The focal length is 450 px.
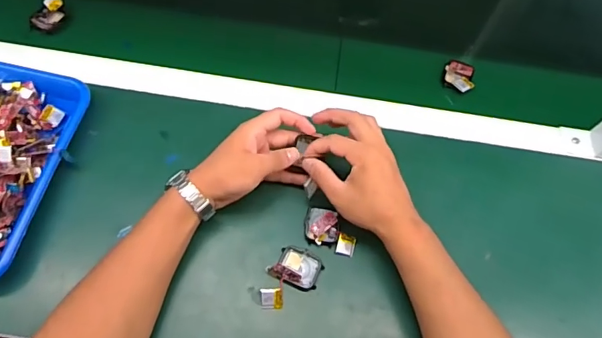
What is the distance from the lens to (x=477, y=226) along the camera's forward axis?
51.7 centimetres

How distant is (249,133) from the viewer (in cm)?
45.8

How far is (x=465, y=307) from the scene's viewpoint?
404 mm

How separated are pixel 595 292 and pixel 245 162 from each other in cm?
41.4

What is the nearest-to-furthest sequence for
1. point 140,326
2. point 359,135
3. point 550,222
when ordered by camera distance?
point 140,326, point 359,135, point 550,222

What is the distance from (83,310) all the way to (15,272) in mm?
122

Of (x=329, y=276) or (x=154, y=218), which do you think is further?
(x=329, y=276)

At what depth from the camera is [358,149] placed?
0.44 m

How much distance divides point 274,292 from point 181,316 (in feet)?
0.31

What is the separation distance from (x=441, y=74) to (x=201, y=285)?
40.6 cm

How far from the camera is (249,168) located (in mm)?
450

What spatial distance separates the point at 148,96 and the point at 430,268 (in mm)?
372

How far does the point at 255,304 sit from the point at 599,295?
0.38m

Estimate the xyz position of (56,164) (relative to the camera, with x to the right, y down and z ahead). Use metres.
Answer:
(-0.262, -0.005, 0.483)

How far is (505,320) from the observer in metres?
0.48

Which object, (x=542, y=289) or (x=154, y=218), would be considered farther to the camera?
(x=542, y=289)

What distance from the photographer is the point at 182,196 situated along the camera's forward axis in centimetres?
44.0

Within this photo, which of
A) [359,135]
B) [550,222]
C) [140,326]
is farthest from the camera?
[550,222]

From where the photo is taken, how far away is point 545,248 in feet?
1.69

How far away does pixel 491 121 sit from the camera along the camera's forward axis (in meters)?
0.59

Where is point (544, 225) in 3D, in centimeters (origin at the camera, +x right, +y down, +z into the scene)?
(28.2, 6.6, 52.2)

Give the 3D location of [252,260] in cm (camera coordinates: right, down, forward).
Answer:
(-5.2, 9.7, 47.9)

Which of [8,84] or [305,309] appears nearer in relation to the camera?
[305,309]
